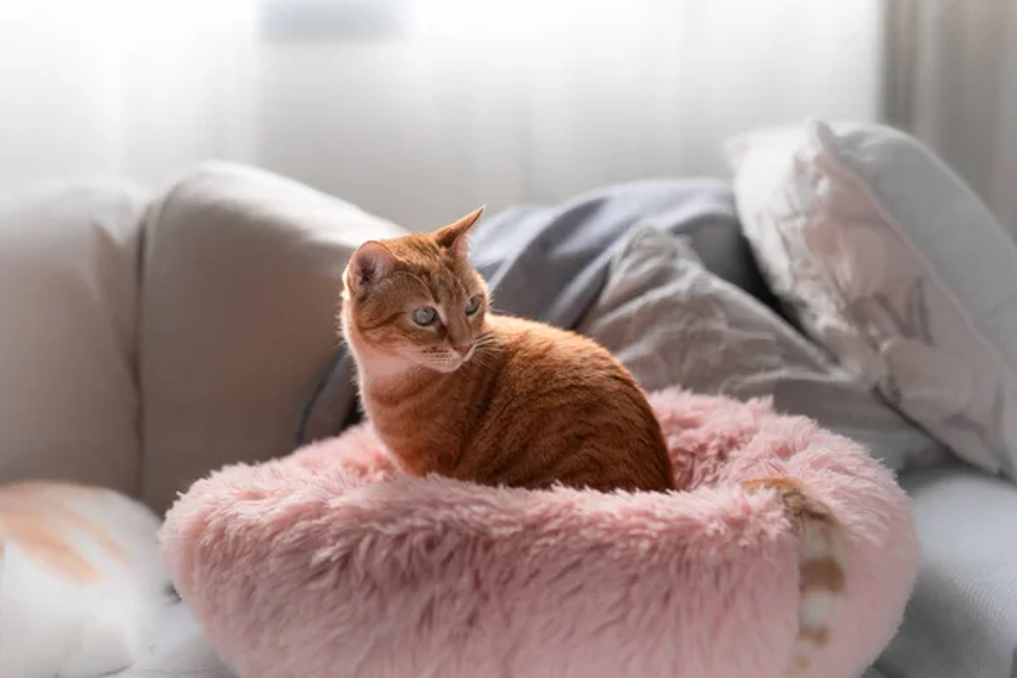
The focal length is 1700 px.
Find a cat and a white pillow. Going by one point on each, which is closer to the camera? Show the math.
Cat: pixel (487, 378), depth ≈ 128.6 cm
White pillow: pixel (734, 348), depth ≈ 144.1 cm
Comparison: 128.6 < 144.1
Closer: cat
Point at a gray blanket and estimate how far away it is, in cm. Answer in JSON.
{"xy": [572, 263], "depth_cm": 152.9}
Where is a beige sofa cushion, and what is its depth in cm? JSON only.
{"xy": [236, 317], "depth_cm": 148.9}
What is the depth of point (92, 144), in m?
1.617
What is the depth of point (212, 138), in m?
1.663
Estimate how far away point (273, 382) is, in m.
1.478
